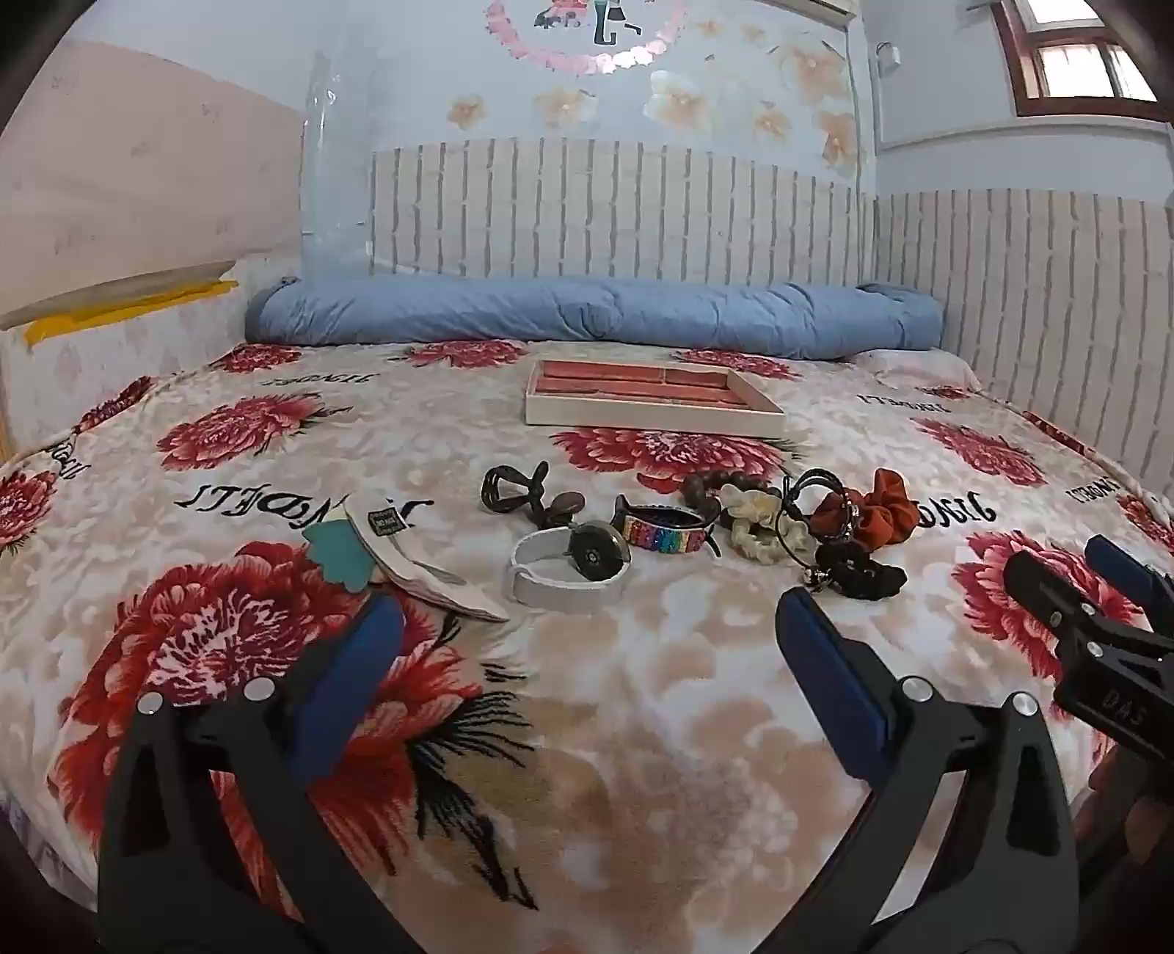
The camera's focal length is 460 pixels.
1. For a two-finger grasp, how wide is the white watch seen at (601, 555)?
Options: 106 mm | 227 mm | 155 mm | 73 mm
73 mm
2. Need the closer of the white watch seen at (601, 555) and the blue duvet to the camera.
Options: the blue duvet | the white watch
the white watch
